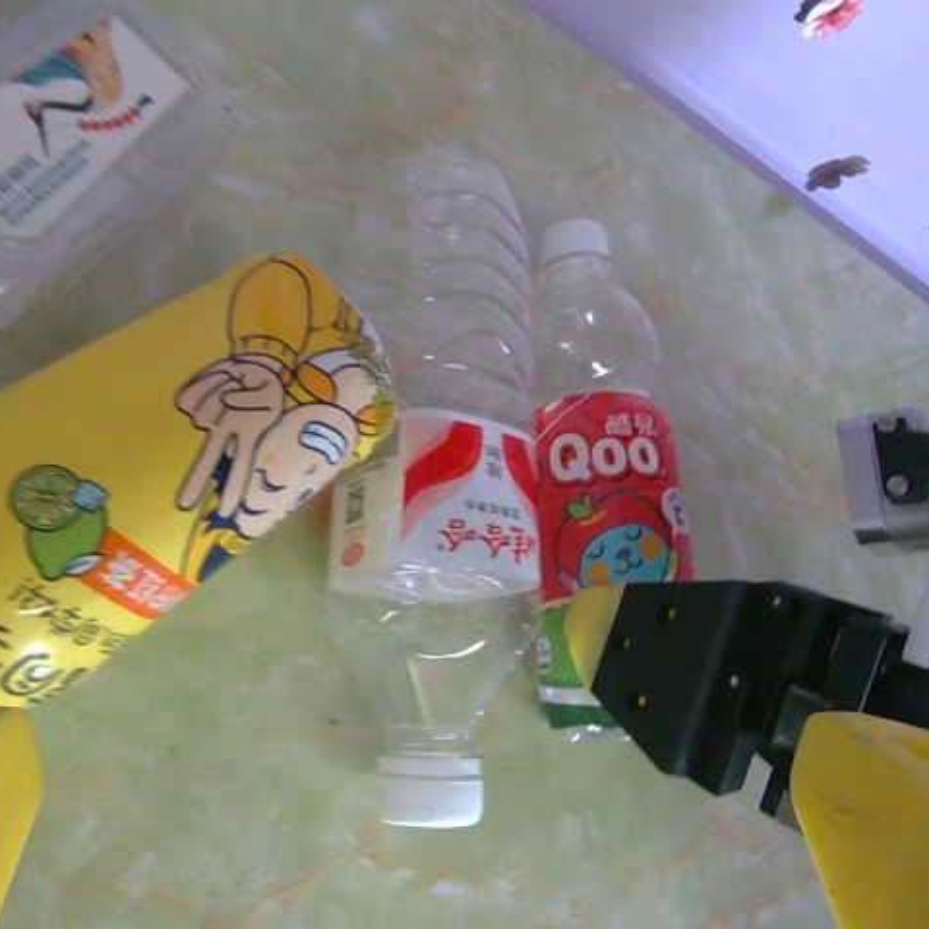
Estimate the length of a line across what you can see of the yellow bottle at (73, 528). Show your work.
Actual size ~ 6.3 cm
Edge pixels: (0, 393), (131, 633)
Size in pixels = sqrt((131 - 0)**2 + (633 - 393)**2) = 273 px
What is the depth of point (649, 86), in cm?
49.4
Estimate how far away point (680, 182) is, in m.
0.472
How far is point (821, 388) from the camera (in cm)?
50.3
